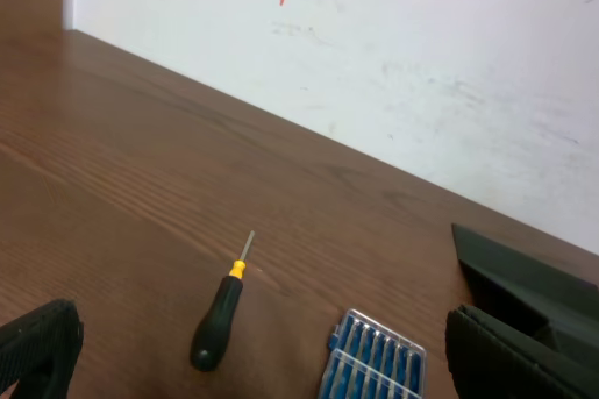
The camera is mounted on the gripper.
**The screwdriver at (x=214, y=327) on the left side of the tool? Yes or no?**
yes

**What distance is the screwdriver at (x=214, y=327) from the camera at?**
The depth is 25.9cm.

**How much up or down, in end-effector terms, separates the jaws' aim from the screwdriver at (x=214, y=327)?**
12.6cm down in the wrist view.

